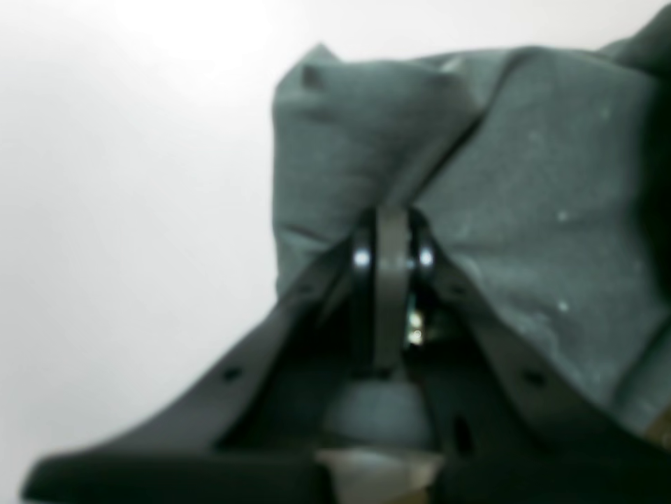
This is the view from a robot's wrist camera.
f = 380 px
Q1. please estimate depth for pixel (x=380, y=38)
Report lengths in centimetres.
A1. About 12.2 cm.

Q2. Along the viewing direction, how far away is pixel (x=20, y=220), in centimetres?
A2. About 10.8 cm.

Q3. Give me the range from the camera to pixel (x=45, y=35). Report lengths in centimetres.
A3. About 10.5 cm.

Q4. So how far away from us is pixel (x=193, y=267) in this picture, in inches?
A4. About 4.7 in.

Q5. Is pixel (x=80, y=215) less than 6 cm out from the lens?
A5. No.

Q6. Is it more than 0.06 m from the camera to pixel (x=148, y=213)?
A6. Yes.

